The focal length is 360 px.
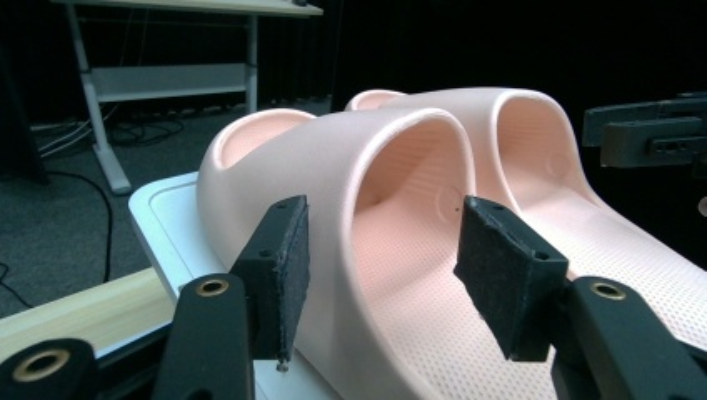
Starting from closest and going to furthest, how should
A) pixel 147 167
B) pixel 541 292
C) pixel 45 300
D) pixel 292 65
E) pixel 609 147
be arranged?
pixel 541 292 < pixel 609 147 < pixel 45 300 < pixel 147 167 < pixel 292 65

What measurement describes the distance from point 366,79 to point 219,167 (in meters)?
1.543

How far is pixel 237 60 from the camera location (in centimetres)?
195.7

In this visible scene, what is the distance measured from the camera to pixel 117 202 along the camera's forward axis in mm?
1426

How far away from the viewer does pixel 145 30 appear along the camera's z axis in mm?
1636

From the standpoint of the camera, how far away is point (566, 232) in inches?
7.35

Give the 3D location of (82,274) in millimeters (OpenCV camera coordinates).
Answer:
(-861, 240, 1145)

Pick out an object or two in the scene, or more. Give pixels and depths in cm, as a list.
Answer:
- pale wooden board (74, 307): 34.4 cm

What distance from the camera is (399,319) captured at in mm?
126

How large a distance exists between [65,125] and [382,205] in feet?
7.059

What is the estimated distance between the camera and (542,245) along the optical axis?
0.076 meters

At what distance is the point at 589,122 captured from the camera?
8.71 inches

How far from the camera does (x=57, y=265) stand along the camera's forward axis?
115.5 centimetres

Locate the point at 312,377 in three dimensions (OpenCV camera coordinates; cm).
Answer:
(-1.4, 6.5, 13.2)

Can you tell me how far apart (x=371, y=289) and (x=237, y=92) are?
2.345m

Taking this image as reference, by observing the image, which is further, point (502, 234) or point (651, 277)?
point (651, 277)

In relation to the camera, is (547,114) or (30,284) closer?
(547,114)

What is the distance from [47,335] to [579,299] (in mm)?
411
